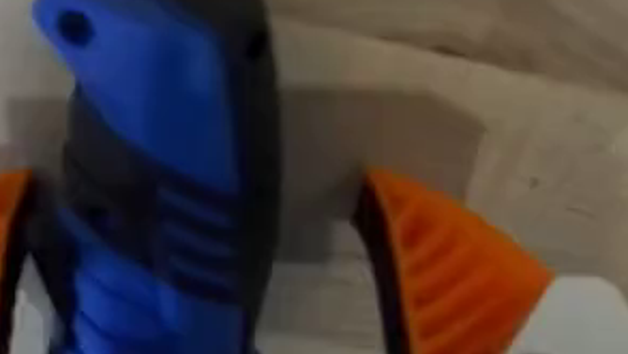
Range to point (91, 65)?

Maybe 163 millimeters.

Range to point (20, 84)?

Maybe 174 millimeters.

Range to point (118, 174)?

Maybe 168 millimeters.

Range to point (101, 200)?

Maybe 171 millimeters.

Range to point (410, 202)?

Maybe 176 millimeters.

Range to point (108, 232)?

Maybe 172 millimeters.

